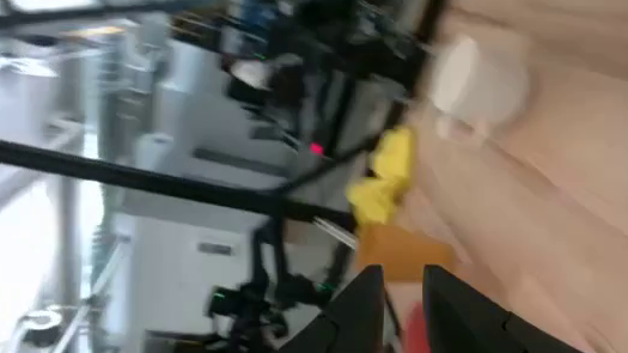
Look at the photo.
What 3D move, in the hand's own frame, puts the fingertips on the white mug at <479, 86> in cm? Answer: right by 10.9 centimetres, up by 3.6 centimetres and forward by 36.0 centimetres
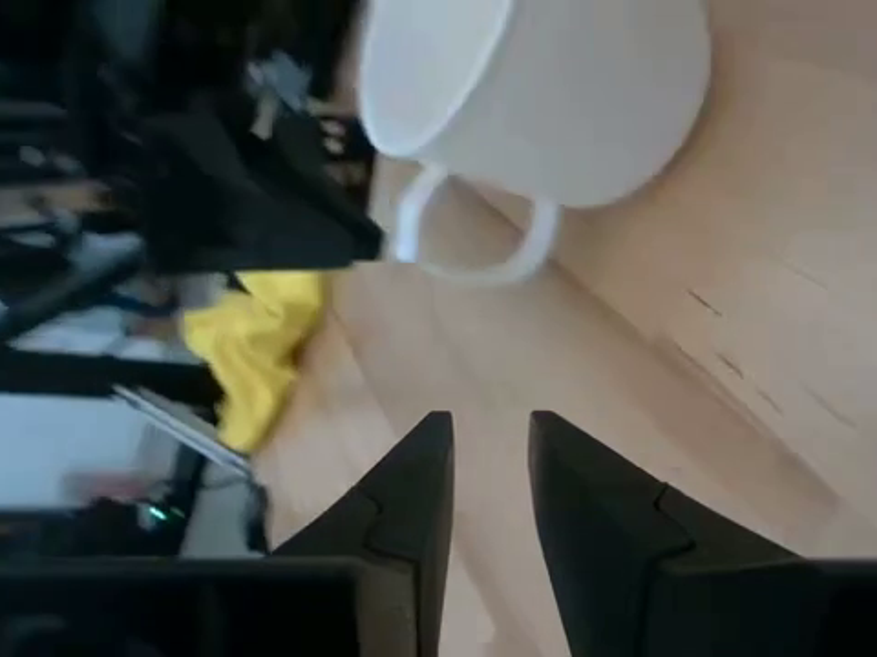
What 3D move, in the hand's own frame, puts the fingertips on the white mug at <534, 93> in cm? Answer: right by 1.5 centimetres, up by 6.0 centimetres and forward by 8.4 centimetres
